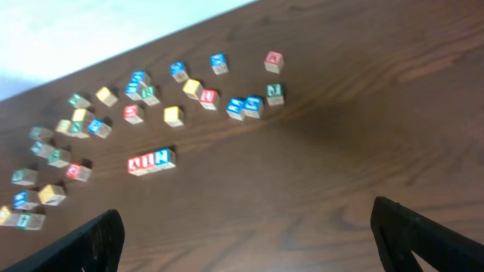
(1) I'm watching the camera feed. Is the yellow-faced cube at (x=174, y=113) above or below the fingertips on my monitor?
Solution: above
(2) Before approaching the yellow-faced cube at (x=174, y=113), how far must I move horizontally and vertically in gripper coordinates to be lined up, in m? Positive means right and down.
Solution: -0.139, 0.101
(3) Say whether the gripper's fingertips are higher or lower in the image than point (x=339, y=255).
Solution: higher
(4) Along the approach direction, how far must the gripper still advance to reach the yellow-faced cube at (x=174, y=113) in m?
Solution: 0.410
